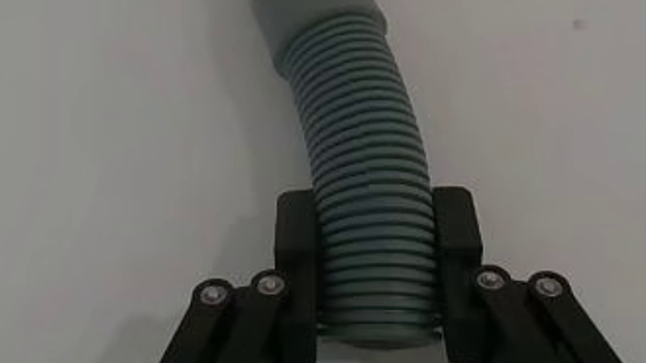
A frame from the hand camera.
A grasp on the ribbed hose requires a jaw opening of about 2.4 centimetres.
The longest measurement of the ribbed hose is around 7.4 centimetres.
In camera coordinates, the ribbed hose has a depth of 16.3 centimetres.
